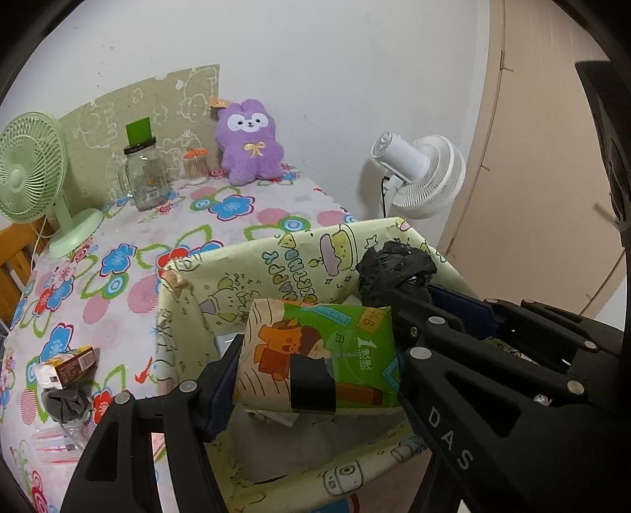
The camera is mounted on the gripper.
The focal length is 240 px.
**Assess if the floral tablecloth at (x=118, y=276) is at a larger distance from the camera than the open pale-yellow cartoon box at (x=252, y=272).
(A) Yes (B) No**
(A) Yes

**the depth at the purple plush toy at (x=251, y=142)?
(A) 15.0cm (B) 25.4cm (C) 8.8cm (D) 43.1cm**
(D) 43.1cm

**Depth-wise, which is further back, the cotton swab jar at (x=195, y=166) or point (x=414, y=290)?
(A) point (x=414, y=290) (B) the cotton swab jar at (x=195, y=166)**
(B) the cotton swab jar at (x=195, y=166)

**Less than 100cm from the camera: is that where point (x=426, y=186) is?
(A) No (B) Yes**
(B) Yes

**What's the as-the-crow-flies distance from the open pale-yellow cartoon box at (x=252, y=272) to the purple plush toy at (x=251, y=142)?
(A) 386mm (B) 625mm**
(A) 386mm

